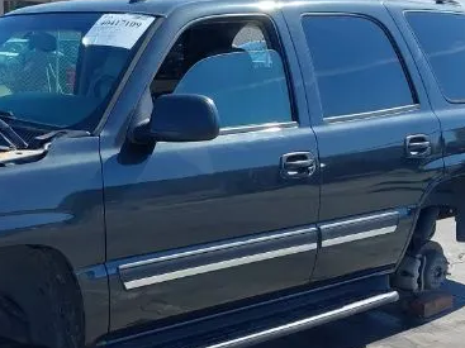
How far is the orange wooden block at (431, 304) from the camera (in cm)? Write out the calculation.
Edges: (404, 311), (453, 298)
Actual size ≈ 33.6 cm
Apparent size = sqrt((453 - 404)^2 + (311 - 298)^2) = 51 px
Focal length ≈ 890 px
Depth = focal length * actual size / apparent size = 890 * 33.6 / 51 = 586.4 cm
